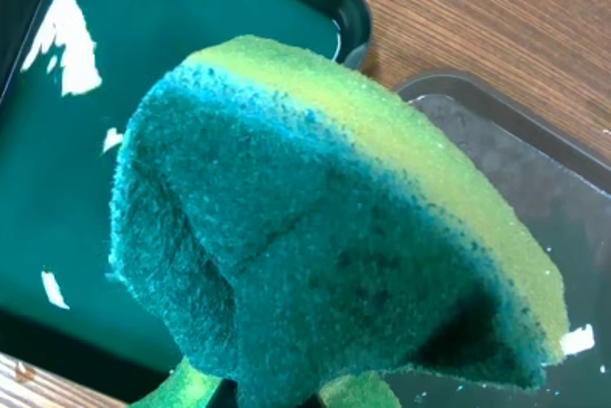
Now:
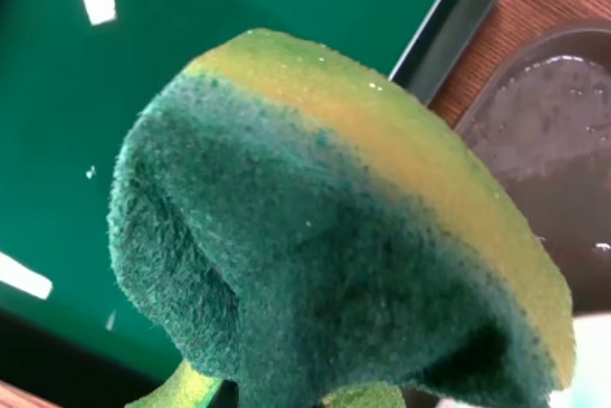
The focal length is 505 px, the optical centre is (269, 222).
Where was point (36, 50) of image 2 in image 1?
[48, 113]
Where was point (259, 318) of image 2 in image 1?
moved
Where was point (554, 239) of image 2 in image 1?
hidden
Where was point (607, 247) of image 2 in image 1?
hidden
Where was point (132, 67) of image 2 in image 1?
[119, 121]
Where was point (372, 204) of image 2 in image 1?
moved
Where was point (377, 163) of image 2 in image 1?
moved
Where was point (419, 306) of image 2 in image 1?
on the gripper
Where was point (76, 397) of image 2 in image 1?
[83, 376]
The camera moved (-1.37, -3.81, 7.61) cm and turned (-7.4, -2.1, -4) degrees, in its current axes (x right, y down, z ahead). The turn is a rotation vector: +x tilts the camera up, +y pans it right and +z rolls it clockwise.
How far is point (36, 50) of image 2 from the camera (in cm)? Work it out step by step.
In image 1: (48, 113)
Lens distortion: small
With the camera's turn undone = (48, 113) rotated by (7.4, 2.1, 4) degrees = (72, 30)
Shift in x = 72 - 36 = 36 px
Pixels from centre = 72 - 269 = -197 px
Depth = (focal length * move right - pixels from centre * move ahead) / shift = (505 * (-1.37) - (-197) * 7.61) / 36 = (-691.85 - (-1499.17)) / 36 = 807.32 / 36 = 22.4 cm
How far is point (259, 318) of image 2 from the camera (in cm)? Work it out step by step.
In image 1: it moved, so can't triangulate
Estimated depth: about 7.0 cm
